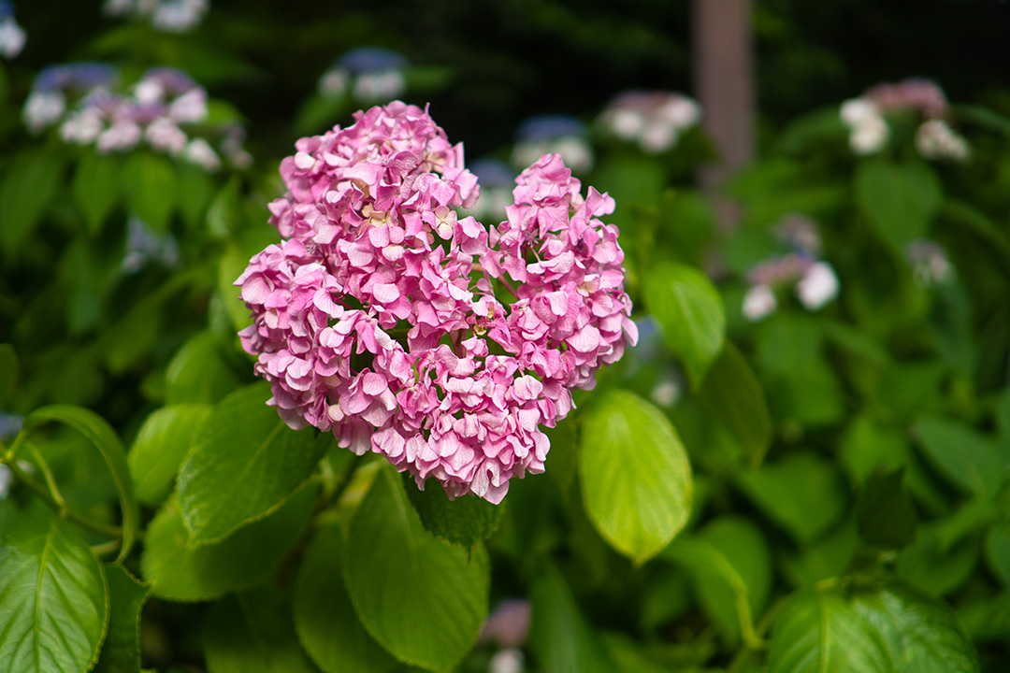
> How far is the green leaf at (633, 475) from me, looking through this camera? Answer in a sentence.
The green leaf at (633, 475) is at a depth of 47.5 centimeters.
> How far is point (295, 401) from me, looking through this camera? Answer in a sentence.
From where the picture was taken, point (295, 401) is about 40.2 centimeters away.
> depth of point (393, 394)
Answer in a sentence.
The estimated depth of point (393, 394) from the camera is 38.6 centimeters.
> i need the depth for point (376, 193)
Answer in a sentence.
The camera is separated from point (376, 193) by 39.7 centimeters.
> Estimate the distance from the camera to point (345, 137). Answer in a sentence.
Point (345, 137) appears at a camera distance of 43.3 centimeters.
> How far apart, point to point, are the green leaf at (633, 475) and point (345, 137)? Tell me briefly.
Straight-line distance, the green leaf at (633, 475) to point (345, 137): 20.3 centimeters.
